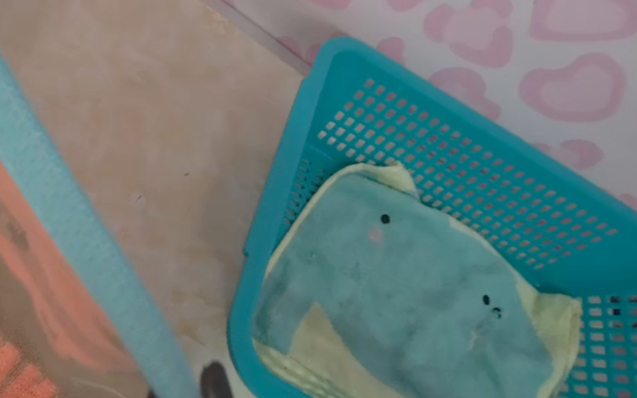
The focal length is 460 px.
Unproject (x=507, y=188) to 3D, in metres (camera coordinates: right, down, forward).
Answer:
(0.153, -0.013, 0.467)

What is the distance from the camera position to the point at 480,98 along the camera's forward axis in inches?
19.65

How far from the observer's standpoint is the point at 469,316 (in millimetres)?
474

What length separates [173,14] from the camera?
0.427m

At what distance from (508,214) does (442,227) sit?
60mm

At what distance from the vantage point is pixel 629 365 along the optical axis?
47.2 centimetres

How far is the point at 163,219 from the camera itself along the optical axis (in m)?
0.362

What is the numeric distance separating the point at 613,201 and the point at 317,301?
0.850 ft

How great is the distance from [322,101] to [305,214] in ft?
0.305

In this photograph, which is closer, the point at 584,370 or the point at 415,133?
the point at 415,133

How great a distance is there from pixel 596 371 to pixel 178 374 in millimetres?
480

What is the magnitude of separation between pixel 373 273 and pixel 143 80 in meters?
0.256

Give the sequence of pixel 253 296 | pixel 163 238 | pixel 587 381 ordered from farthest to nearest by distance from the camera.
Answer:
pixel 587 381 > pixel 163 238 > pixel 253 296

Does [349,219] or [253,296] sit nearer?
[253,296]

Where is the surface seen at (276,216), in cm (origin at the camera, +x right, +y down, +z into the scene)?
(-2.8, 1.0, 29.6)

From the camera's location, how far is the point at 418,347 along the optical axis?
0.433 m

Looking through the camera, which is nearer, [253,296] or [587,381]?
[253,296]

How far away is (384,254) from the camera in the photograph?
17.81 inches

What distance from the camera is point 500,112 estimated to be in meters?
0.505

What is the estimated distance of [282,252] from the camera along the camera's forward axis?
40.1cm

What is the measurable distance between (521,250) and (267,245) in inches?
12.43

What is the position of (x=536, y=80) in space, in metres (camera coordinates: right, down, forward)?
(0.183, -0.102, 0.470)

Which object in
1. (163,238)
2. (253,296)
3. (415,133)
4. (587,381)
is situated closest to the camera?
(253,296)
